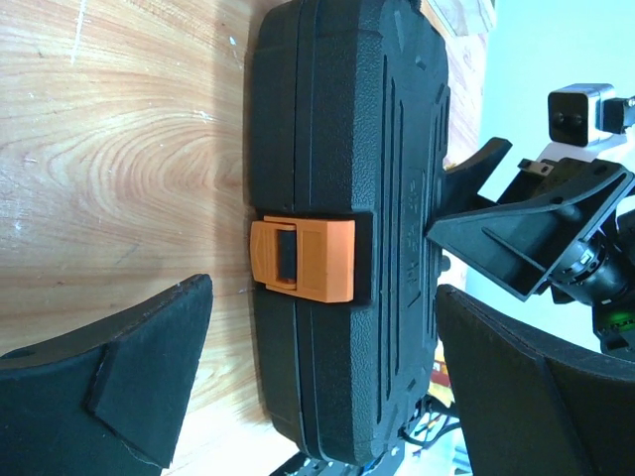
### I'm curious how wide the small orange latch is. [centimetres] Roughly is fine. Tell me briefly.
A gripper closing on the small orange latch needs an opening of about 4 cm.

